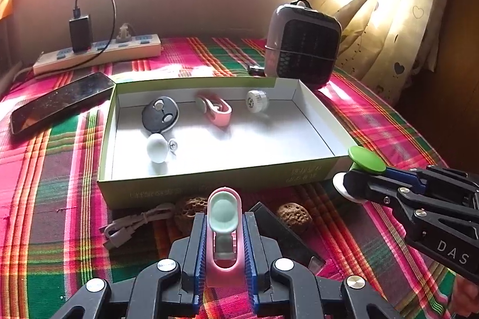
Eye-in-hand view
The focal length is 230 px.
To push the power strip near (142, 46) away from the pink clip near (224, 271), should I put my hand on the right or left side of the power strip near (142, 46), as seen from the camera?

right

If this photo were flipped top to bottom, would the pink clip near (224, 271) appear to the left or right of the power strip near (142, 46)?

right

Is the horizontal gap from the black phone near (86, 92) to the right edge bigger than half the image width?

yes

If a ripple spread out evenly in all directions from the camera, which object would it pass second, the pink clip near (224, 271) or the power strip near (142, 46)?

the power strip

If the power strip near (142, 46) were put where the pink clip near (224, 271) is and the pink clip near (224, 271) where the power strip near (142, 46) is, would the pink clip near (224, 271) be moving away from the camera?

yes

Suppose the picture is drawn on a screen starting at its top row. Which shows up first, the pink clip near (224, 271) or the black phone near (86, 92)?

the black phone

